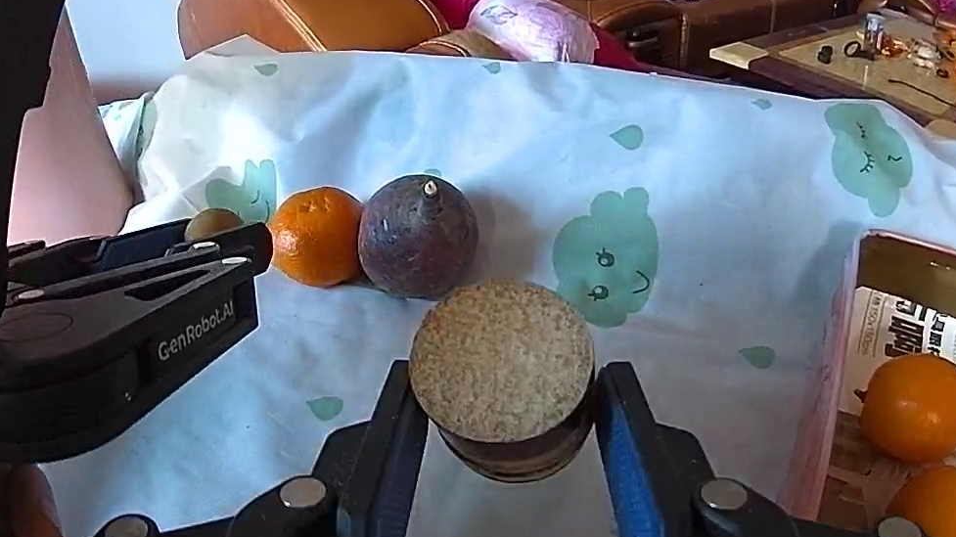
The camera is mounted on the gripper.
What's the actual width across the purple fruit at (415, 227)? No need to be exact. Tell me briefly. Somewhere near 5 centimetres.
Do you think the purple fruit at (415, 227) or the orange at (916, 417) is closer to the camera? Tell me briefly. The orange is closer.
